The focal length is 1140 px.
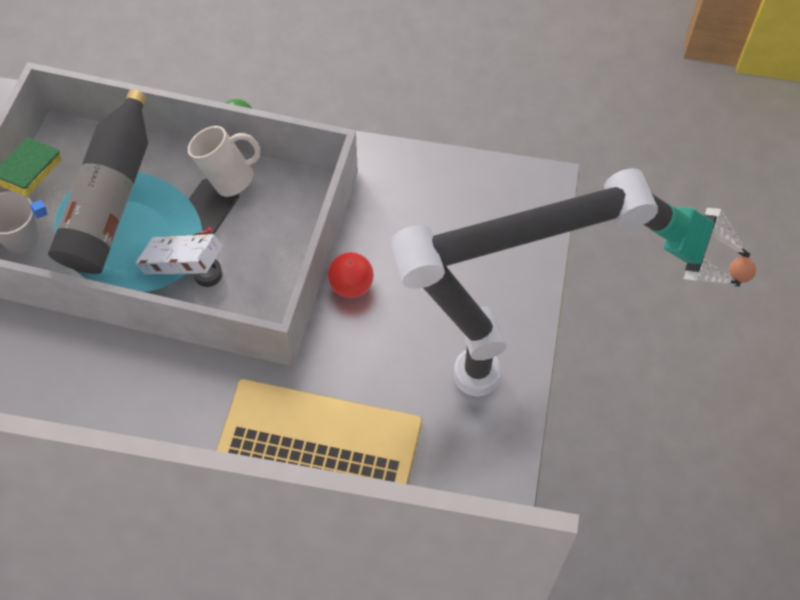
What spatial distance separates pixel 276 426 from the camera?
5.882ft

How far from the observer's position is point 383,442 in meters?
1.781

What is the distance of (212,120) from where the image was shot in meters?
2.001

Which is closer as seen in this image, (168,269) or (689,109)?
(168,269)

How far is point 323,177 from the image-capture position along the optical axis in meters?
2.036

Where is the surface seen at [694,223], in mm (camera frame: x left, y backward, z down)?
(-425, -1645, -110)

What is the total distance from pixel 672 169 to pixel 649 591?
1149 mm

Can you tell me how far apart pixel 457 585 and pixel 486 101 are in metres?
1.985

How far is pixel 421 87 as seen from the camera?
3.192 m

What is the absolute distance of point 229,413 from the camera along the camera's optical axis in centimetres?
180.3

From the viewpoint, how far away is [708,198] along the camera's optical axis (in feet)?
9.891

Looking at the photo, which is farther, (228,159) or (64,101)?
(64,101)

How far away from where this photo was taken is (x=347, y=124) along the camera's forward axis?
3128 mm

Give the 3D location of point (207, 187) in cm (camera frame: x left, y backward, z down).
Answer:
(34.0, -201.4, -19.9)

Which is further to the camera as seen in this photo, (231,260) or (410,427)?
(231,260)

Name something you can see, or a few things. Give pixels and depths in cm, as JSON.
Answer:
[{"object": "mug", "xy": [223, 159], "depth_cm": 192.5}, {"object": "box", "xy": [179, 254], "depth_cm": 184.3}]

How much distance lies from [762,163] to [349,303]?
1.612m

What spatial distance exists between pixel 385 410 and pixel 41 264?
0.649 meters
